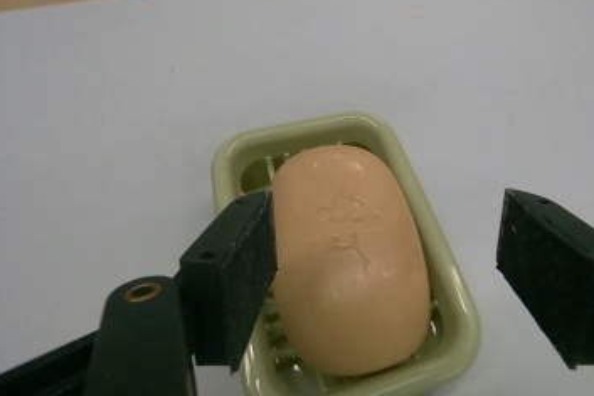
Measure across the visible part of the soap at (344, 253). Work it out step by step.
True size: about 8.5 cm
Endpoints: (323, 147), (368, 372)
Size in pixels = sqrt((368 - 323)^2 + (372 - 147)^2) = 229 px
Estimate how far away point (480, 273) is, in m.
0.170
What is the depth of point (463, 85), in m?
0.235
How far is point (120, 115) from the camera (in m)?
0.206
